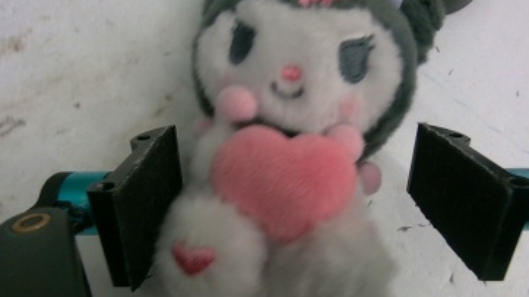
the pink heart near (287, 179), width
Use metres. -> 0.025
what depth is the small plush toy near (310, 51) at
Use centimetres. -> 7.4
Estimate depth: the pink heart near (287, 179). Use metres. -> 0.062
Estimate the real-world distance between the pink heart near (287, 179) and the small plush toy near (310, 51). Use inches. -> 1.3
